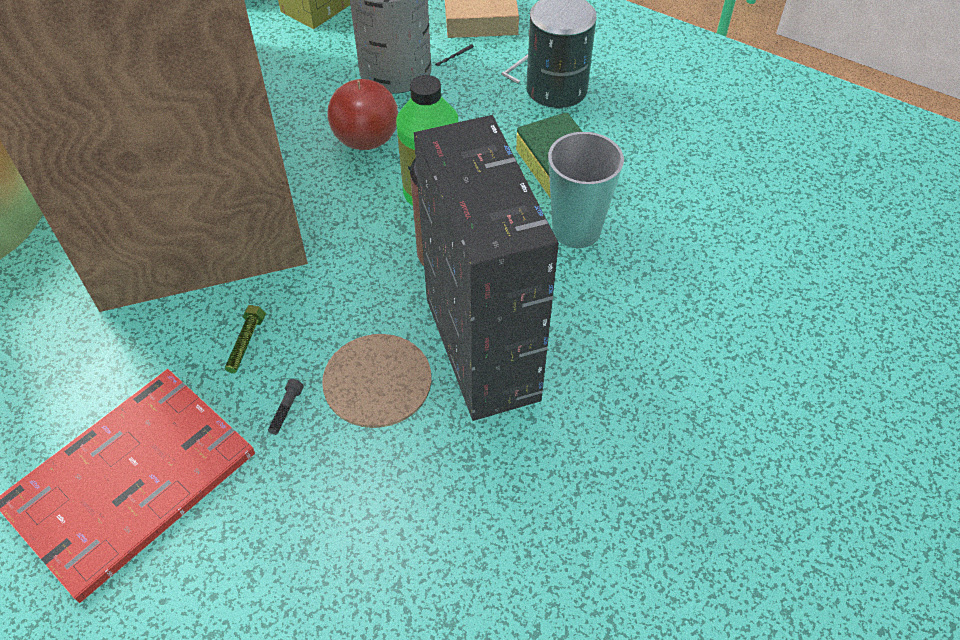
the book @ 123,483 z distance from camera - 74.5 cm
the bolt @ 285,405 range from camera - 79.0 cm
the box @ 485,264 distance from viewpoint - 62.3 cm
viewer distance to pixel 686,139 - 101.6 cm
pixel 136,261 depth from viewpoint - 83.0 cm
